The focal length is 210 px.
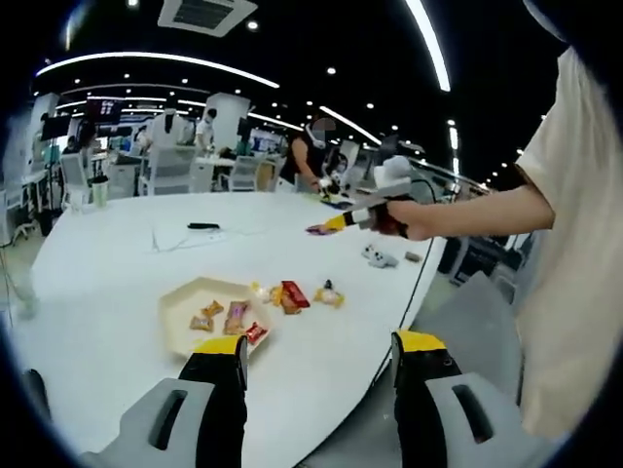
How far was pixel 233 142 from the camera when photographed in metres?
4.56

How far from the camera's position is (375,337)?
1.282ft

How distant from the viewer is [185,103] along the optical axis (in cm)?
409.6

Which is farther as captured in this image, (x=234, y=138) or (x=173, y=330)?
(x=234, y=138)

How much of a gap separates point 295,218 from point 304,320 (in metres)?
0.67

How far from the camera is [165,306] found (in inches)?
11.47

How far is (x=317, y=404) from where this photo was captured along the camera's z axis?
231mm

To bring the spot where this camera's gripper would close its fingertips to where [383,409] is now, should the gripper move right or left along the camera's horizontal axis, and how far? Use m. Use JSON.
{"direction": "right", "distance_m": 0.110}

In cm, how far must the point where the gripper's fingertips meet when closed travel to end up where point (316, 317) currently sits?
31.4

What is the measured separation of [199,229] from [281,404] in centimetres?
61.0

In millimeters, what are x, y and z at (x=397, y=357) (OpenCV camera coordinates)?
(40, 58, 84)

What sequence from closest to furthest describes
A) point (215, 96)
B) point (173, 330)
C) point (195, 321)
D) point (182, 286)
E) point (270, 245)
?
1. point (173, 330)
2. point (195, 321)
3. point (182, 286)
4. point (270, 245)
5. point (215, 96)

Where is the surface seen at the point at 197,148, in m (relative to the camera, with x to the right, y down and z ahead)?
(-1.092, -0.831, 1.551)

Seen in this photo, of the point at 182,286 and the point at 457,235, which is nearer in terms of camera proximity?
the point at 457,235

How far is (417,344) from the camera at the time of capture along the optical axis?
0.278 ft

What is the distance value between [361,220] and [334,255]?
1.199 ft

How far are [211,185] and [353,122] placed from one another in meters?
4.10

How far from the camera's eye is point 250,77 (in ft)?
10.23

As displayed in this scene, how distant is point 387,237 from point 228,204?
88.0 centimetres

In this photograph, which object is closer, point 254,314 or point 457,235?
point 457,235

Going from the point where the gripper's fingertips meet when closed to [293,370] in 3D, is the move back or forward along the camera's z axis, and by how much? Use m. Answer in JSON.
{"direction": "forward", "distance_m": 0.155}

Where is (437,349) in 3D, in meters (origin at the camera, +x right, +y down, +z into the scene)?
(0.059, 0.053, 0.076)

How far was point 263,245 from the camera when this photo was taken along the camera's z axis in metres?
0.66

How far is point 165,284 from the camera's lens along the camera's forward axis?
1.186 ft

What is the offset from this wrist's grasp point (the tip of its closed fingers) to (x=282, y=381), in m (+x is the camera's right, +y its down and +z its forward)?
(-0.047, 0.165, 0.132)

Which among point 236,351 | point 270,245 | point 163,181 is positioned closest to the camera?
point 236,351

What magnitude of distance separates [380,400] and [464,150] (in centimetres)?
574.5
